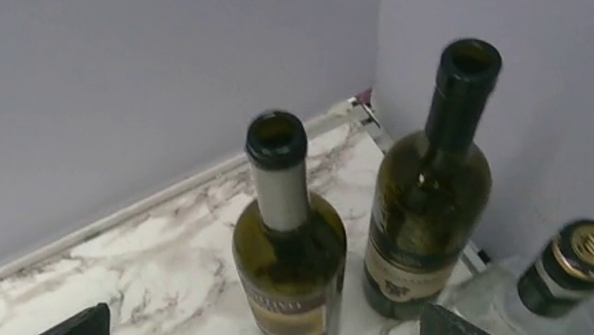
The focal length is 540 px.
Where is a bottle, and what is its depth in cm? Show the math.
Position in the image: (434, 176)
Endpoints: (386, 154), (485, 204)
Size in the image = sqrt((485 - 386)**2 + (204 - 154)**2) = 111 px
True size ~ 7.0 cm
Depth = focal length * true size / size in the image = 540 * 7.0 / 111 = 34.1 cm
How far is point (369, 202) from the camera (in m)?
0.565
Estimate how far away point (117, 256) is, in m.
0.557
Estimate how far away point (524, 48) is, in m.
0.389
